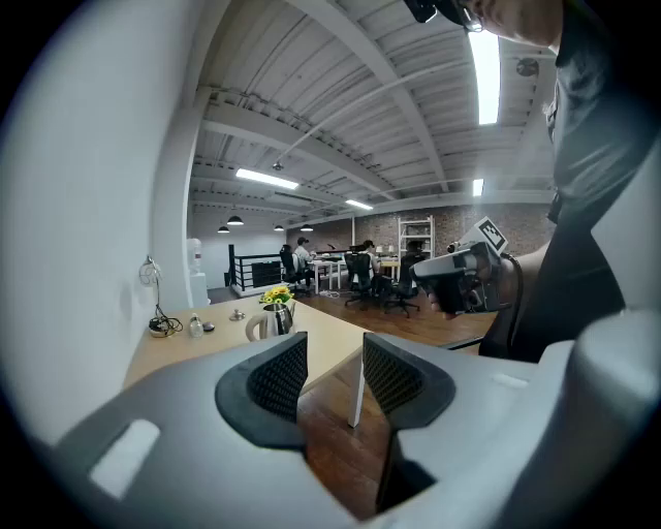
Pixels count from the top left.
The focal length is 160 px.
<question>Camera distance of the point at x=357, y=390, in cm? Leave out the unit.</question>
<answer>68.9</answer>
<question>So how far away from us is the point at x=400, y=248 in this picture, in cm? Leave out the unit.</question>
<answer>471.4</answer>
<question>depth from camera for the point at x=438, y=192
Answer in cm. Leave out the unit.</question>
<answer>388.8</answer>
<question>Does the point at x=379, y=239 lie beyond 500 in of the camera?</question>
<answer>No</answer>
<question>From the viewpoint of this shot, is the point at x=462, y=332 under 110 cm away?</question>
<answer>No</answer>
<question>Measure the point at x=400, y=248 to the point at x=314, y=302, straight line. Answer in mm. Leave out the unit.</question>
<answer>3208</answer>
